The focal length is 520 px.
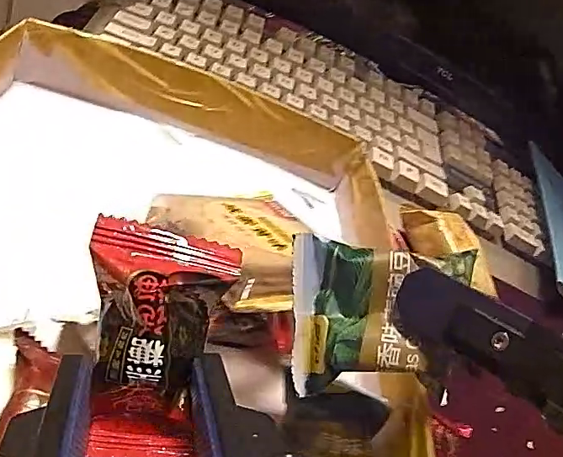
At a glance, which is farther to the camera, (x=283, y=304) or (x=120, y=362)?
(x=283, y=304)

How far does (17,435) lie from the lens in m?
0.077

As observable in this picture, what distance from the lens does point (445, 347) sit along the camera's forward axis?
5.52 inches

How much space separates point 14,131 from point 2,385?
0.152m

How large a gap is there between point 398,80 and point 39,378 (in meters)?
0.407

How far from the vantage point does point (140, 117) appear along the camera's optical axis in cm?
29.8

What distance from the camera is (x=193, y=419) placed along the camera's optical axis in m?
0.100

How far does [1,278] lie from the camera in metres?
0.179

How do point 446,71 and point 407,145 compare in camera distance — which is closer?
point 407,145

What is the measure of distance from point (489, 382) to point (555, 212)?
0.217 meters

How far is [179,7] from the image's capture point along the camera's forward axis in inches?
14.26

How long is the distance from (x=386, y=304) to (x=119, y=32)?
10.46 inches

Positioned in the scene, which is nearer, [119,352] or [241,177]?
[119,352]

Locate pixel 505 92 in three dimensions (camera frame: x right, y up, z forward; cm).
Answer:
(21.8, 12.3, 44.7)

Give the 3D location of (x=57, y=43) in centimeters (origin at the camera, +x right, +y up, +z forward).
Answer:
(-12.5, 10.9, 26.5)

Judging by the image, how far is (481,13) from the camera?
15.65 inches

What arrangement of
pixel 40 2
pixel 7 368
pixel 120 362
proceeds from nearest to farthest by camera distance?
pixel 120 362 < pixel 7 368 < pixel 40 2

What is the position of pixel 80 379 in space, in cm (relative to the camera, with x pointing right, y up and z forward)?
(-4.0, -3.1, 9.6)

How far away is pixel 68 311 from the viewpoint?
0.607 ft

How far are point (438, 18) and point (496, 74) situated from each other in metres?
0.078

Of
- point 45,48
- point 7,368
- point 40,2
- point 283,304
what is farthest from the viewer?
point 40,2

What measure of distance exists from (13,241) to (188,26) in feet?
0.745

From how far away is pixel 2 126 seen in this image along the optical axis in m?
0.239
